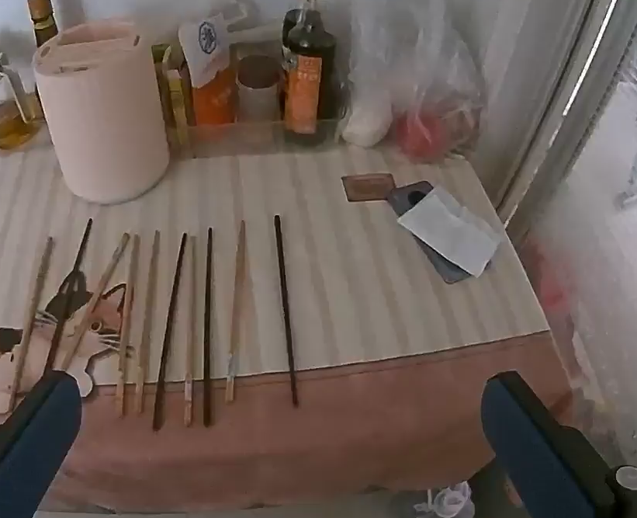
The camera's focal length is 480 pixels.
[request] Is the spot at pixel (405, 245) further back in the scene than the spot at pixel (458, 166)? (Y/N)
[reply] N
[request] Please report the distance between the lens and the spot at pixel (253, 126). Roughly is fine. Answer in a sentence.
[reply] The estimated depth of the spot at pixel (253, 126) from the camera is 62 cm.
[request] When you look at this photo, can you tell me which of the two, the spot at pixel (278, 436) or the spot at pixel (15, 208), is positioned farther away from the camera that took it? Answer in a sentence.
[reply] Seen from the camera, of the spot at pixel (278, 436) and the spot at pixel (15, 208) the further one is the spot at pixel (15, 208).
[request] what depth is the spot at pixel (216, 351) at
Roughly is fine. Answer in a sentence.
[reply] The range from the camera to the spot at pixel (216, 351) is 47 cm.
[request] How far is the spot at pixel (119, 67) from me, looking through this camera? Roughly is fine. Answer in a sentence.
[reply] The picture puts the spot at pixel (119, 67) at a depth of 43 cm.
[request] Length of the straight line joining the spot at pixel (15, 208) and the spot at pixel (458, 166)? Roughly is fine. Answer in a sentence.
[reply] distance from the spot at pixel (15, 208) to the spot at pixel (458, 166) is roughly 63 cm
